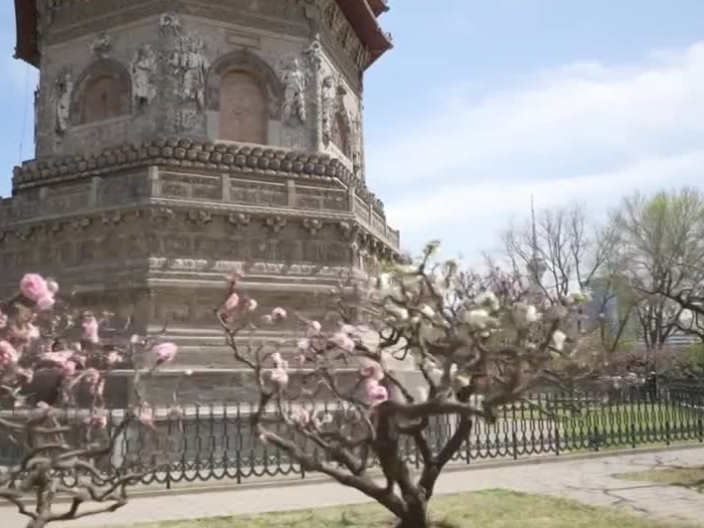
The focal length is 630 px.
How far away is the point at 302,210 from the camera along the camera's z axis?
1715 cm

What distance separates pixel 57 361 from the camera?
5.64 m

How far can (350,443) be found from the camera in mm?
4575

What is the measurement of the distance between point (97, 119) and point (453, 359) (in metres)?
17.0

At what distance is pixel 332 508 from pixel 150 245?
30.6 ft

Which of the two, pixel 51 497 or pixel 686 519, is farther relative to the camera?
pixel 686 519

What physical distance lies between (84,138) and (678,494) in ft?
56.0

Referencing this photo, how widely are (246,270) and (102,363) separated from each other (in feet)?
15.0

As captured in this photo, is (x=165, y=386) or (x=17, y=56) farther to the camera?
(x=17, y=56)

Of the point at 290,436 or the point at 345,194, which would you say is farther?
the point at 345,194

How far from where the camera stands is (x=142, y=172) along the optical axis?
53.8 ft

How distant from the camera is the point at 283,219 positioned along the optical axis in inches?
665

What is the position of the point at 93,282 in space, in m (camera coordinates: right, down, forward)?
(-6.68, 0.48, 15.62)

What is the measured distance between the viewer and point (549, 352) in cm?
477

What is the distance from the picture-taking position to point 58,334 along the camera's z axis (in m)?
9.88

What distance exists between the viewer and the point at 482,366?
4.00 m

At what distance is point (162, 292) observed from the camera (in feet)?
50.3

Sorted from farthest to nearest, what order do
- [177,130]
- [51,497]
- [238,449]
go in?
[177,130], [238,449], [51,497]

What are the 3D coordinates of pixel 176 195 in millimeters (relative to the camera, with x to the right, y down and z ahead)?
(-4622, -1790, 16177)

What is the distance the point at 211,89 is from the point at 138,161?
3115 millimetres

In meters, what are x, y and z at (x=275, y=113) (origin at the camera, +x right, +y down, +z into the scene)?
(-2.33, -4.46, 18.92)

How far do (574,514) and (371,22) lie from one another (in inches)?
755

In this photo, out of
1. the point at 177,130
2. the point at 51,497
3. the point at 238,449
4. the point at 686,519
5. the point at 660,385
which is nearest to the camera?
the point at 51,497
